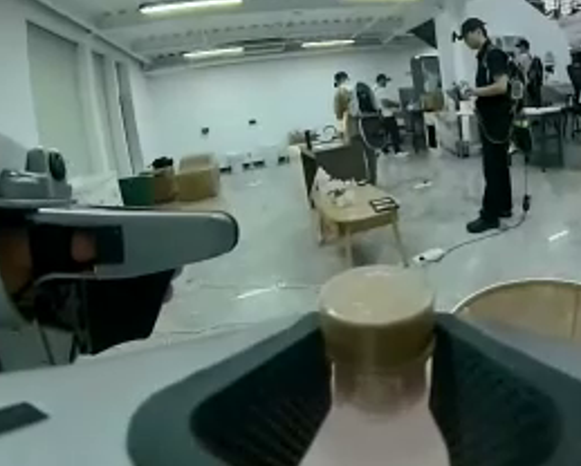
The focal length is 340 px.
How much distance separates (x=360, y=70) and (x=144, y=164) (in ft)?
13.321

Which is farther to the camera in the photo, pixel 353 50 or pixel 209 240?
pixel 353 50

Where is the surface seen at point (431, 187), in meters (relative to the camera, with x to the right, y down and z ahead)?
(1.653, -0.501, 3.762)

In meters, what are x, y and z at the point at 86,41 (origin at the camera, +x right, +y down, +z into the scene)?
(-2.956, -2.388, 4.082)

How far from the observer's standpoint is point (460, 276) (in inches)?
75.98

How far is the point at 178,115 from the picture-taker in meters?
5.590

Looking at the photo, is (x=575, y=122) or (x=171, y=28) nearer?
(x=575, y=122)

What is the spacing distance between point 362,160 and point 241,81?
3.316m

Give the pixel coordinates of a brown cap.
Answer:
(375, 317)

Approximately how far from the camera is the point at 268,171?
5760 mm

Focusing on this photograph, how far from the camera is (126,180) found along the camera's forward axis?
4.223 meters

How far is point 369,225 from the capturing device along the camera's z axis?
81.45 inches

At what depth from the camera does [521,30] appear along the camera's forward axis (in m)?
3.894

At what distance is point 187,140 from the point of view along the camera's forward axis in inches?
224.68

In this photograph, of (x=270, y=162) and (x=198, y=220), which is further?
(x=270, y=162)

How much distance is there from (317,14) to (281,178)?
2717 millimetres

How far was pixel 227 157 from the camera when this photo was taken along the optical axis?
5.721 meters

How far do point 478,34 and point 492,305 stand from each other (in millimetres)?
2154
